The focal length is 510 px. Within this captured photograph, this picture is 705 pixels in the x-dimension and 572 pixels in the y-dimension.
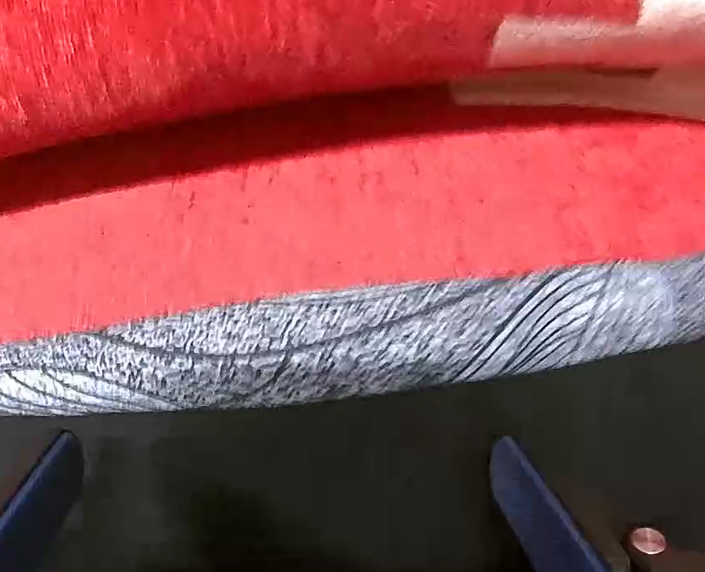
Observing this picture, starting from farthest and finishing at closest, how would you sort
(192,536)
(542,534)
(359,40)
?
(359,40)
(192,536)
(542,534)

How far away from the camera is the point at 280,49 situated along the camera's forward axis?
0.164 m

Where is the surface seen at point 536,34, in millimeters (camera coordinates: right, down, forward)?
(76, -98, 175)

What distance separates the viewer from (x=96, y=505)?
0.129 meters

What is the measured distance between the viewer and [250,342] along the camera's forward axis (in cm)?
14.2

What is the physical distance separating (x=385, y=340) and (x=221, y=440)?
0.056 metres

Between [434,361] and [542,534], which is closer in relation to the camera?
[542,534]

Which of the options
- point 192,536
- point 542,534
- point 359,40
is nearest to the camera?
point 542,534

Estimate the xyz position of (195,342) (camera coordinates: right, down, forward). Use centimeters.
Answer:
(-4.5, 1.7, 14.0)

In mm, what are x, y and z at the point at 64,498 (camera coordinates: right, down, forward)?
(-63, 49, 94)

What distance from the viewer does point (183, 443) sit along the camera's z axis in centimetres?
13.8

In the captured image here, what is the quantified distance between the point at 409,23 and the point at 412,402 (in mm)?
128

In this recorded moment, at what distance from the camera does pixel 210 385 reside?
0.142 m

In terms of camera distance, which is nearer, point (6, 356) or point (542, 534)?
point (542, 534)

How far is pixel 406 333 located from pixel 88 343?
0.094m

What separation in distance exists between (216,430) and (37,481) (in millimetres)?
63

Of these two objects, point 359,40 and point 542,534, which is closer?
point 542,534

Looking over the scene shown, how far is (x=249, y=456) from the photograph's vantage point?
13.8 cm

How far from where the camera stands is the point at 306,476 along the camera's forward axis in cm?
13.6

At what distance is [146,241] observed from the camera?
188 mm

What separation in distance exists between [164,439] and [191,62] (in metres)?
0.127

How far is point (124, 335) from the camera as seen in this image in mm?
138
